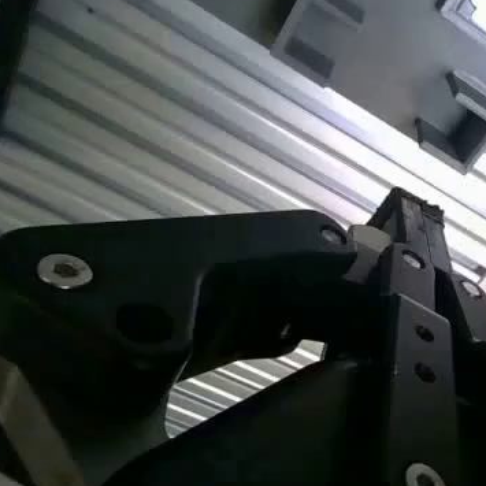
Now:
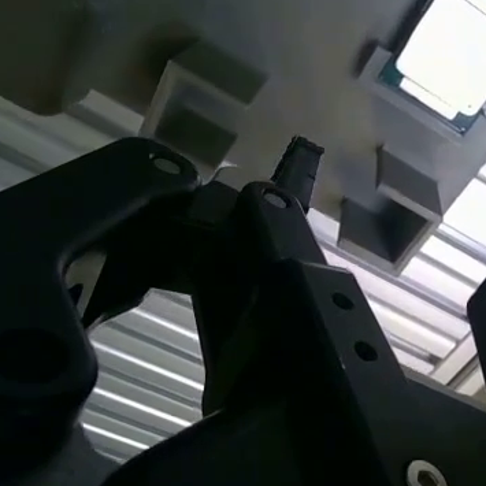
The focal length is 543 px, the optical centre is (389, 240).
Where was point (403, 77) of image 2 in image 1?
[475, 10]
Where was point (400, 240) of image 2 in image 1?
[465, 147]
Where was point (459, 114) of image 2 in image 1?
out of view
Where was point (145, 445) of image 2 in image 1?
hidden
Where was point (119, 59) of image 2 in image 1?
out of view
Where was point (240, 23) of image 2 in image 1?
out of view
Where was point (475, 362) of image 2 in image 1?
out of view
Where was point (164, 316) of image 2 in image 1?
hidden
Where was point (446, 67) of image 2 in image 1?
out of view
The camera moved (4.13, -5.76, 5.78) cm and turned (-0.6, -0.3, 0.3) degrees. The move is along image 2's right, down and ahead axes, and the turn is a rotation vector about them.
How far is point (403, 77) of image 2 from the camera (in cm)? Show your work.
Same point in image 1: (475, 10)
Lens distortion: small
With the camera's turn undone = (475, 10) rotated by (0.6, 0.3, -0.3) degrees = (477, 3)
Parallax in x = 477 - 403 = 74 px
Pixels from centre = 477 - 389 = 88 px
Depth = (focal length * move right - pixels from centre * move ahead) / parallax = (543 * 4.13 - 88 * 5.78) / 74 = (2242.59 - 508.64) / 74 = 1733.95 / 74 = 23.4 cm
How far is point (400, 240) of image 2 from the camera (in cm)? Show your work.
Same point in image 1: (465, 147)
Lens distortion: small
With the camera's turn undone = (465, 147) rotated by (0.6, 0.3, -0.3) degrees = (468, 141)
Parallax in y = 141 - 240 = -99 px
Pixels from centre = 141 - 240 = -99 px
Depth = (focal length * move down - pixels from centre * move ahead) / parallax = (543 * (-5.76) - (-99) * 5.78) / (-99) = (-3127.68 - (-572.22)) / (-99) = -2555.46 / (-99) = 25.8 cm
